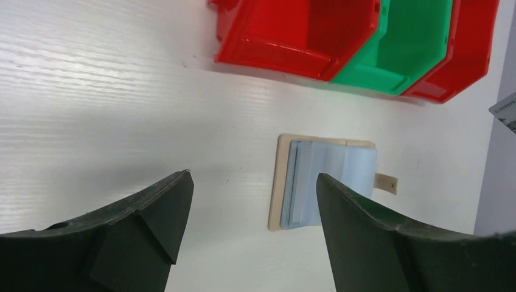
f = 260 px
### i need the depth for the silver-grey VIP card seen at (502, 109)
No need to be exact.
about 244 mm

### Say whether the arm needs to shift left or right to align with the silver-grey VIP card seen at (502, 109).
right

